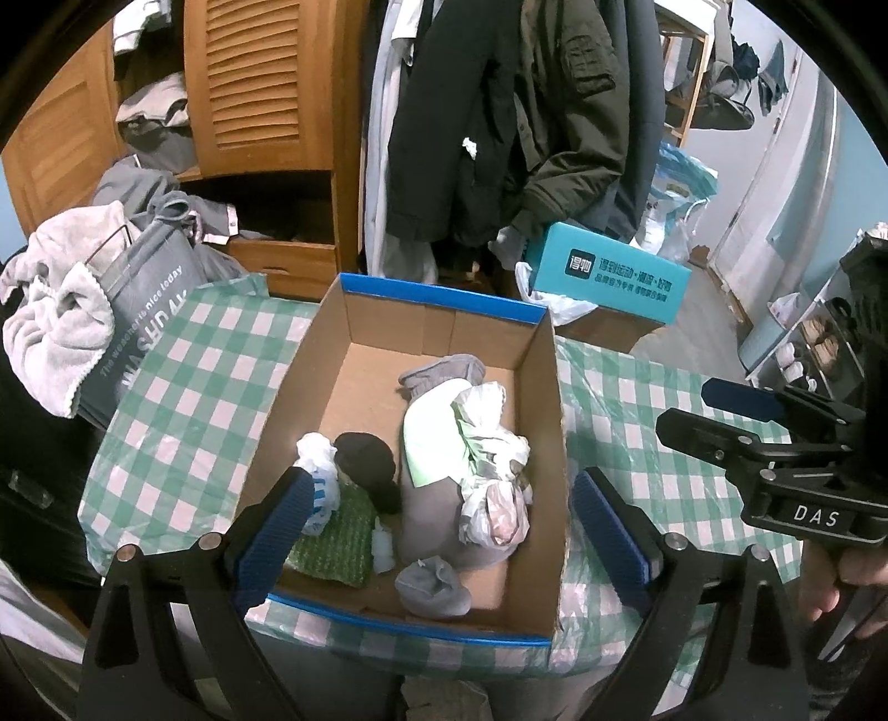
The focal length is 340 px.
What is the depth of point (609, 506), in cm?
8.4
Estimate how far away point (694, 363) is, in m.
1.02
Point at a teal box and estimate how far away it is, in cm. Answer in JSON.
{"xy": [578, 264], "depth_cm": 56.3}
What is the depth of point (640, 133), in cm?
40.2
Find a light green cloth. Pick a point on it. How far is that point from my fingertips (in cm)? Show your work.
Where the fingertips would meet: pixel (441, 463), depth ≈ 13.1 cm
Light green cloth: pixel (436, 449), depth ≈ 28.4 cm
Forward = object depth − fingertip depth = 28.4 − 13.1 = 15.3 cm
Right of the fingertips ≈ -0.5 cm
Down from the fingertips ≈ 2.9 cm
Total distance = √(forward² + right² + down²) = √(15.3² + (-0.5)² + 2.9²) = 15.6 cm
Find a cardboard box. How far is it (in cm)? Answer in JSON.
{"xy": [374, 329], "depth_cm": 39.6}
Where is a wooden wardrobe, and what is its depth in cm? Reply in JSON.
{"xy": [276, 123], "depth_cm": 50.3}
